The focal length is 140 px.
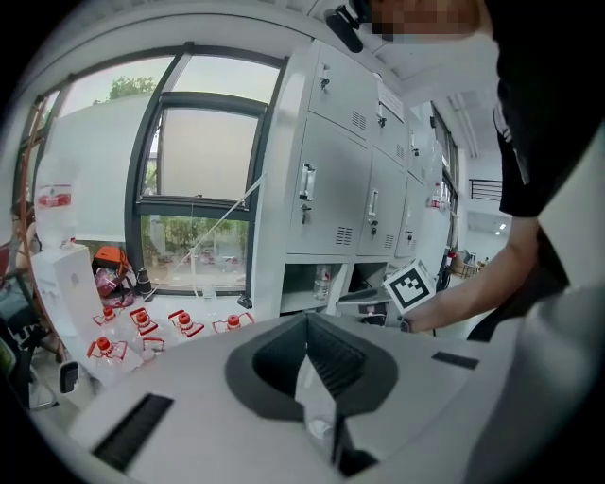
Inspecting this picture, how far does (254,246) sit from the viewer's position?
1.014m

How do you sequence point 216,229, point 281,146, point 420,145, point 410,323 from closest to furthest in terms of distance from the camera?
point 410,323, point 281,146, point 420,145, point 216,229

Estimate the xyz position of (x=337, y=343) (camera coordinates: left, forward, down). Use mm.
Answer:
(-19, 67, 56)

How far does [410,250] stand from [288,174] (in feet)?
2.676

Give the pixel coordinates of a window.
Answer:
(198, 170)

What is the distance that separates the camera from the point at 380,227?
57.8 cm

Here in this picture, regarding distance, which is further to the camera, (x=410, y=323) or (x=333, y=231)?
(x=333, y=231)

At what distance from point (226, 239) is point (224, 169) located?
0.553 metres

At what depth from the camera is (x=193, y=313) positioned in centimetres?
75.5

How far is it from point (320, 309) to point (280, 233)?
461 mm

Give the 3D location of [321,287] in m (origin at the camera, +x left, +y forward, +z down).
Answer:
(-0.081, 0.613, 0.205)

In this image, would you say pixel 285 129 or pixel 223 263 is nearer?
pixel 285 129

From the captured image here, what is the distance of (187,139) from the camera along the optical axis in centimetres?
78.8

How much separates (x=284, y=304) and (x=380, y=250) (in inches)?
19.20

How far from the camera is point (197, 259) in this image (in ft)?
3.315

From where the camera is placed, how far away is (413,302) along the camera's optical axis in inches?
7.74

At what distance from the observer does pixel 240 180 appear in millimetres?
1026

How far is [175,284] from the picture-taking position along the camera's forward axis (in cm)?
90.6
